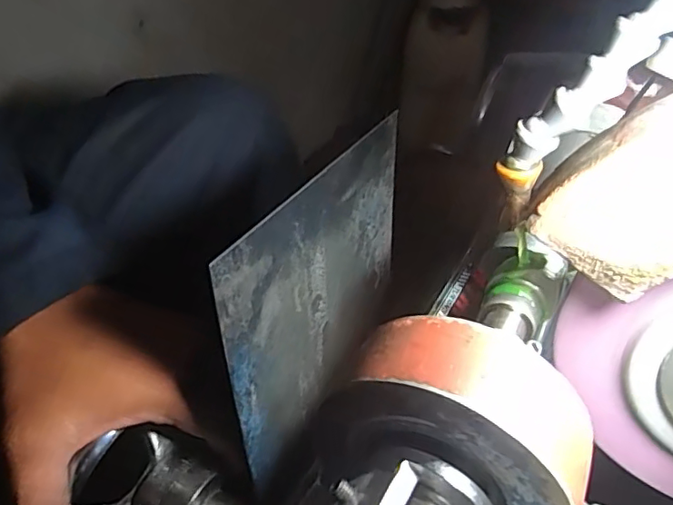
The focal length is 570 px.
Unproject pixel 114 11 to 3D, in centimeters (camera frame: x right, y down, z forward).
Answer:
(-36.9, -40.1, 97.3)

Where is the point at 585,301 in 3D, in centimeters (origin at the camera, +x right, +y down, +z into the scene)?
(9.8, 1.9, 21.9)

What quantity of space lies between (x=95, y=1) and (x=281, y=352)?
35.07 inches

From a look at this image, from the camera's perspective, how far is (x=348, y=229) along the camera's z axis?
32.4cm

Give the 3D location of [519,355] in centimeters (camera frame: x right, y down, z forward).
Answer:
(5.2, 2.9, 15.8)

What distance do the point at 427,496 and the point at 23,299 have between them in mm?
229

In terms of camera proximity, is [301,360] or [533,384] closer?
[533,384]

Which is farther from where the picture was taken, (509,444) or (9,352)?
(9,352)

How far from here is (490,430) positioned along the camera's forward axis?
141mm

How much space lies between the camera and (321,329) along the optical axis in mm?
326

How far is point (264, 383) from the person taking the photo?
28.3 centimetres

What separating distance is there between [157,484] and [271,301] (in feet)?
0.422

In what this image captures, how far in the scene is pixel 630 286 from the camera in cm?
19.2

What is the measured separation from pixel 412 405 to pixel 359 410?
20 mm

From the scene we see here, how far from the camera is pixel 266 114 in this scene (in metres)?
0.448

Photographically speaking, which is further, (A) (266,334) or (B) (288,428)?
(B) (288,428)

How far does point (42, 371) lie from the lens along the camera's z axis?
0.875 ft

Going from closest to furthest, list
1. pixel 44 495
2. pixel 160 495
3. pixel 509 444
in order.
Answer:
1. pixel 509 444
2. pixel 44 495
3. pixel 160 495

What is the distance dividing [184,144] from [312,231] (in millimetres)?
184

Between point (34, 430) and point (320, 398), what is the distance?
0.510ft

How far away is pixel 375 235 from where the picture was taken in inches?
14.15

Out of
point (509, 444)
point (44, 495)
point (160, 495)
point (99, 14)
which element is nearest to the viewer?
point (509, 444)

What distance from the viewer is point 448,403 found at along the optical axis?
0.474 feet
